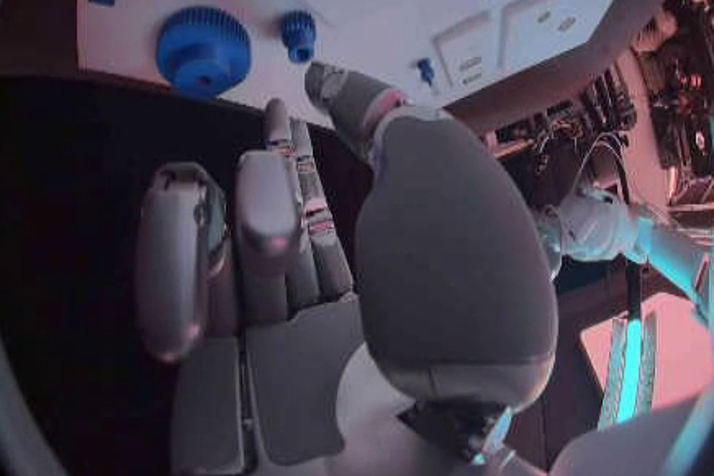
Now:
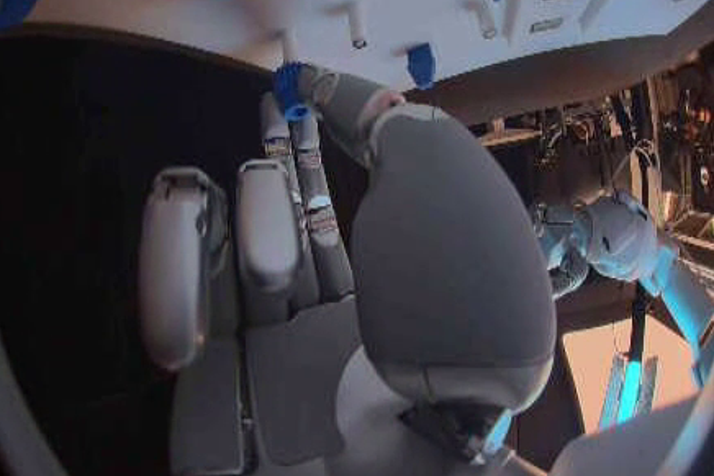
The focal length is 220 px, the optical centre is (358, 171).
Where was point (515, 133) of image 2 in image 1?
[507, 146]
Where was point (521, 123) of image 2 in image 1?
[513, 135]
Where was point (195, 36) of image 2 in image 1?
[287, 112]
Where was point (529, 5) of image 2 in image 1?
[457, 74]
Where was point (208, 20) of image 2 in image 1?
[297, 105]
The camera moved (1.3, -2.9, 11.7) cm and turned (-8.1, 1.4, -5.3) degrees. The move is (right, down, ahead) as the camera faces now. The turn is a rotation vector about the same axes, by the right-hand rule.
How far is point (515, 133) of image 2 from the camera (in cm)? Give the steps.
In image 1: (507, 146)
Lens distortion: too large to triangulate
Estimated depth ≈ 120.4 cm
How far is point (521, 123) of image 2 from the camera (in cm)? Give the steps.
In image 1: (513, 135)
Lens distortion: too large to triangulate
Estimated depth ≈ 122.9 cm
